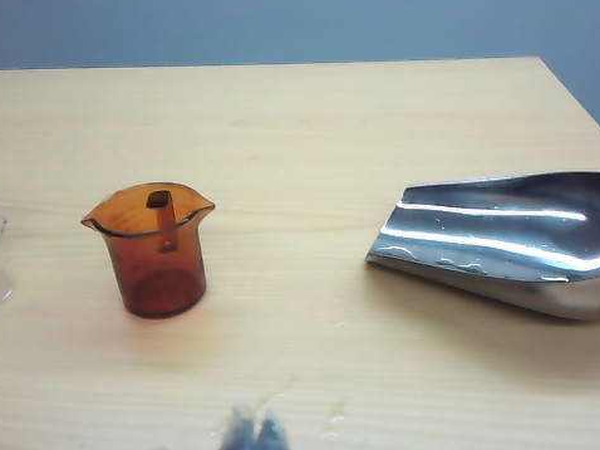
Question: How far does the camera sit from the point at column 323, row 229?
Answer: 40 centimetres

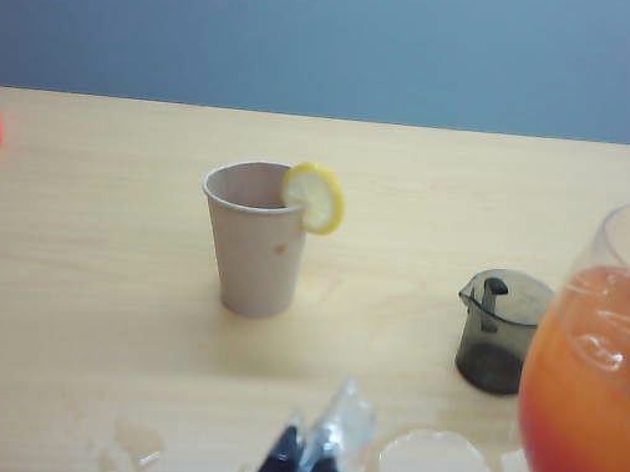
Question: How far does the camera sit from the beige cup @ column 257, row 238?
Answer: 37 centimetres

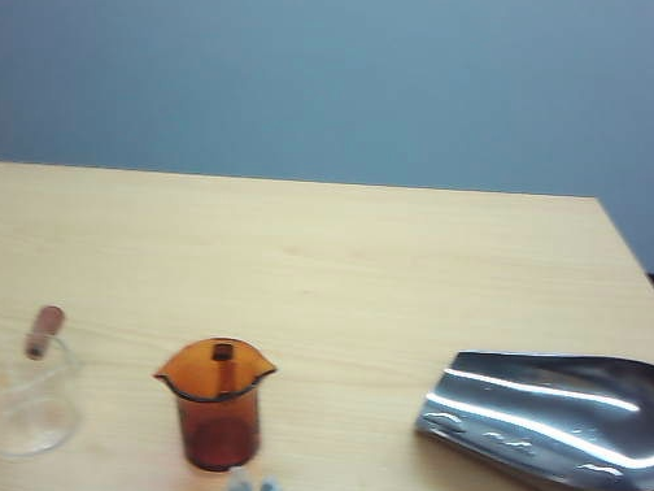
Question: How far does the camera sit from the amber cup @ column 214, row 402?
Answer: 33 centimetres

